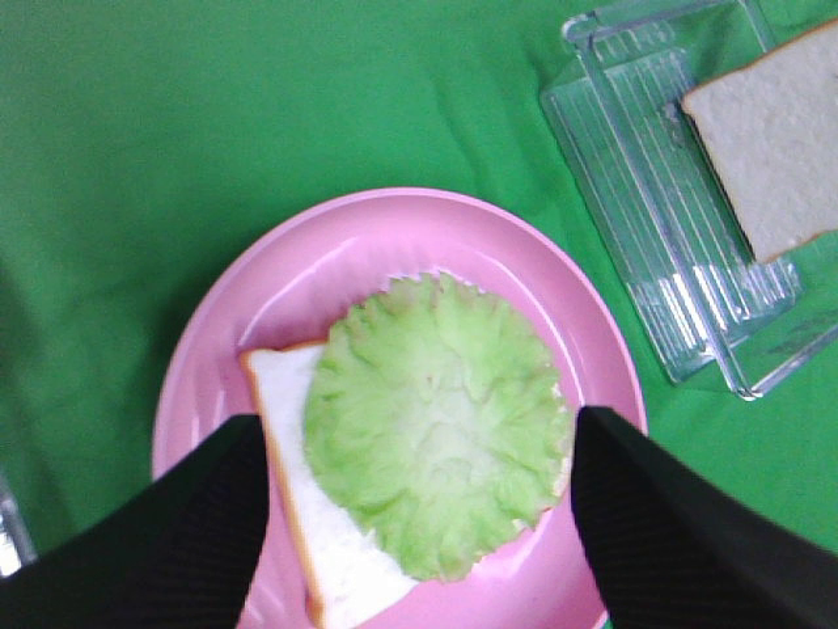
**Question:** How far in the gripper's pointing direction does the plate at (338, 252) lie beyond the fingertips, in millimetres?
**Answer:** about 159 mm

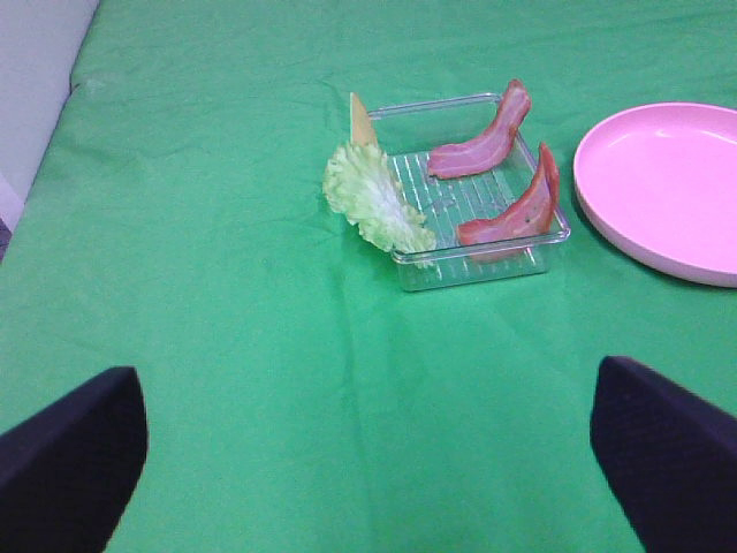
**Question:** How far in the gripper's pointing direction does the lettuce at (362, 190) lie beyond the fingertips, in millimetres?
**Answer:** about 324 mm

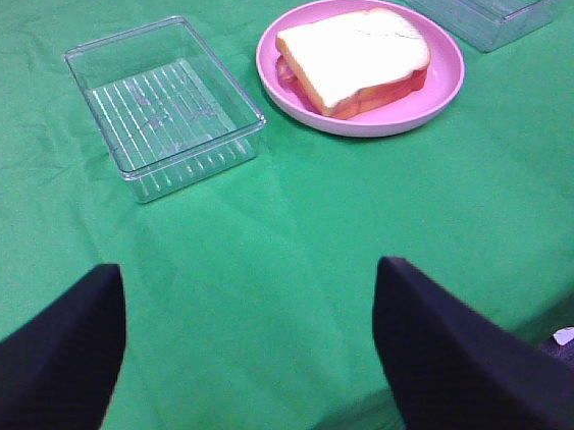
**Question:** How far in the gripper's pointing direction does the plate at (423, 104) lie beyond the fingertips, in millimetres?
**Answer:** about 391 mm

